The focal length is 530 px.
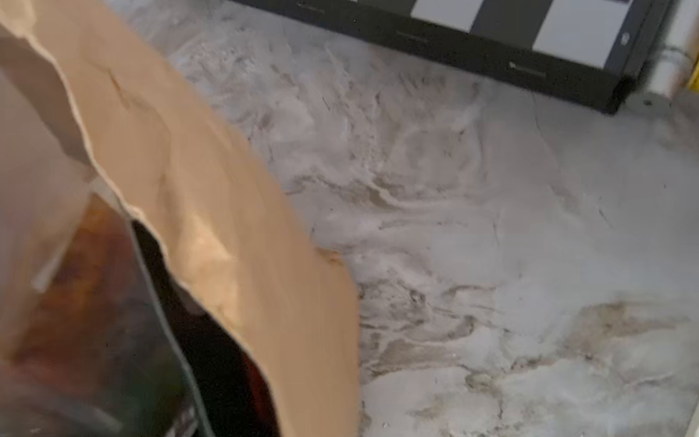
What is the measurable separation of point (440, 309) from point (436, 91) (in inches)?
5.69

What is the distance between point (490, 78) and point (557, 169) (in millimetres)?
75

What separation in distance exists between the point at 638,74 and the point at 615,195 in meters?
0.065

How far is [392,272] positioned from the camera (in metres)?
0.358

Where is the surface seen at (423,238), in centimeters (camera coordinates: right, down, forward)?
(4.7, 1.5, 36.2)

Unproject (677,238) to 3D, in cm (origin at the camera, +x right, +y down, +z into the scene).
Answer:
(19.1, 1.5, 33.4)

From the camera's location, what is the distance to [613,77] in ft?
1.099

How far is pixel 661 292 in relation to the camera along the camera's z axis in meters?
0.326

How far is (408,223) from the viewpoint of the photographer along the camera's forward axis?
1.204 feet

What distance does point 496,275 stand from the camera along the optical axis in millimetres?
345

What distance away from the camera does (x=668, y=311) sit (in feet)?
1.056

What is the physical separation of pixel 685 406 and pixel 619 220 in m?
0.106

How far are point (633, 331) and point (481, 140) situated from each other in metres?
0.145

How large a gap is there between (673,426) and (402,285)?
169mm

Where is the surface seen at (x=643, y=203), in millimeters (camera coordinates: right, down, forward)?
(175, -5, 344)

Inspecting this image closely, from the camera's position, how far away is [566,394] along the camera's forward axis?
0.315 meters

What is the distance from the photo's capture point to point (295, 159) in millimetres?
397

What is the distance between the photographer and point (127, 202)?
0.241 feet
